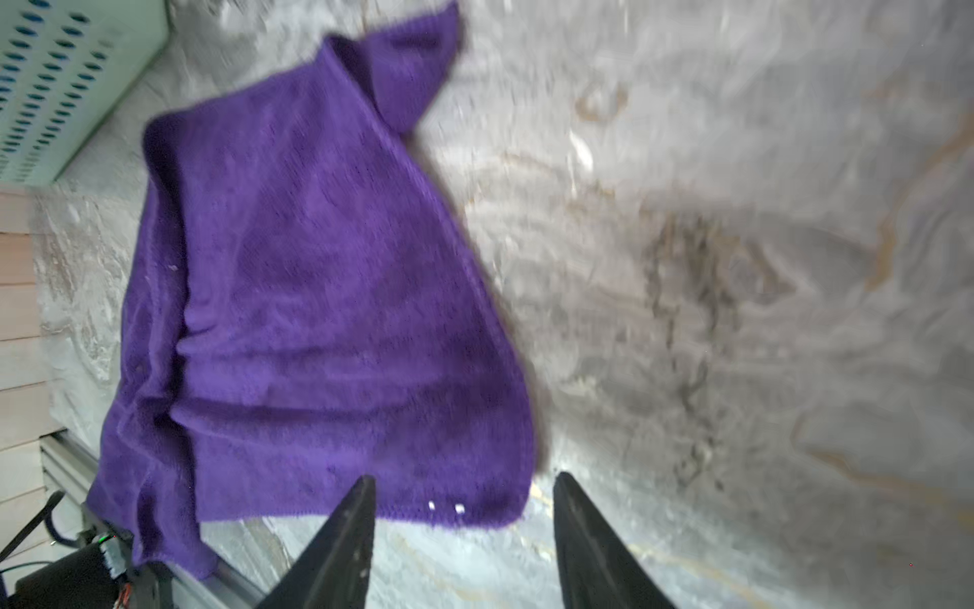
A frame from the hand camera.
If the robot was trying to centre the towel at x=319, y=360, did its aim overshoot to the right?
yes
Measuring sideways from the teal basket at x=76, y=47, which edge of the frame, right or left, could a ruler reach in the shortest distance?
left
